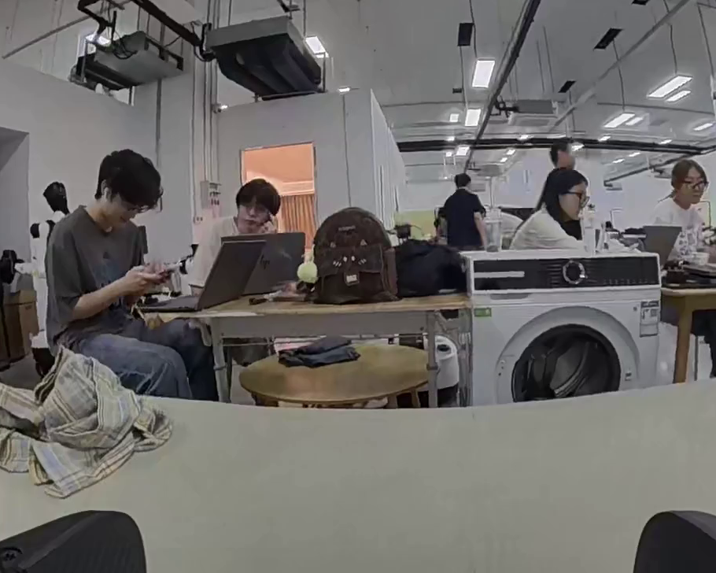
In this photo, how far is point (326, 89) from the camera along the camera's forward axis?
6.777 metres

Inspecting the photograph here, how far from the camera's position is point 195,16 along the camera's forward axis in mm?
4023

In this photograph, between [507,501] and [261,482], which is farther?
[261,482]

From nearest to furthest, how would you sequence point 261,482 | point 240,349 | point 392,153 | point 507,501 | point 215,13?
point 507,501
point 261,482
point 240,349
point 215,13
point 392,153

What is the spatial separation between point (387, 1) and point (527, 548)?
293.12 inches

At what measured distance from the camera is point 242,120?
6156 mm

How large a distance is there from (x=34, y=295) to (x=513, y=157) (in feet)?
24.245

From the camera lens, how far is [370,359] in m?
1.803

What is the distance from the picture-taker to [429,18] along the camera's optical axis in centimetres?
641.1

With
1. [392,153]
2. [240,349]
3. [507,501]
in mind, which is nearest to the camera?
[507,501]

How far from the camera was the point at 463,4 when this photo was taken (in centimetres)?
613.3

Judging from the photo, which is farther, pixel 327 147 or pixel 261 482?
pixel 327 147

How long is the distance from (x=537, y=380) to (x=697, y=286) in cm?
59.1

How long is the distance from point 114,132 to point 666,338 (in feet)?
20.180

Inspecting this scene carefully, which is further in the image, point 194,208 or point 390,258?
point 194,208

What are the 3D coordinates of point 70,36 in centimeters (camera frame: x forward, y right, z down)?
(448.0, -376.2, -323.5)

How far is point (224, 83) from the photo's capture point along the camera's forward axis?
6263 mm

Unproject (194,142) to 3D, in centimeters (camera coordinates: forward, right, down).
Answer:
(574.1, -226.0, -198.8)

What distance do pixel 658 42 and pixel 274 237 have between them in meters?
7.729

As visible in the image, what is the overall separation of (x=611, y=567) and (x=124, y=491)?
61.3 cm

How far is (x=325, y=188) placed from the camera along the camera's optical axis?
244.09 inches

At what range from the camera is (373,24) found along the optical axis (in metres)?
6.550

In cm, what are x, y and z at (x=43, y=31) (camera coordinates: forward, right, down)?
(394.9, -378.7, -304.6)
